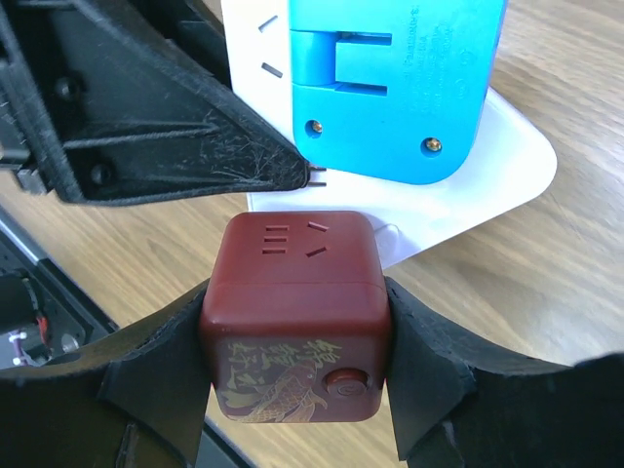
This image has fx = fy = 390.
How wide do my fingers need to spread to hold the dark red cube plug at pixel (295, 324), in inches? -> Maybe 2.1 in.
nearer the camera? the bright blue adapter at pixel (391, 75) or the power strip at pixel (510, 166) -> That's the bright blue adapter.
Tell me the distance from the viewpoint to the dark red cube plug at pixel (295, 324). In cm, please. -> I'd estimate 10.5 cm.
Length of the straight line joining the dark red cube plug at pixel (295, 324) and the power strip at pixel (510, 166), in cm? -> ~8.5 cm
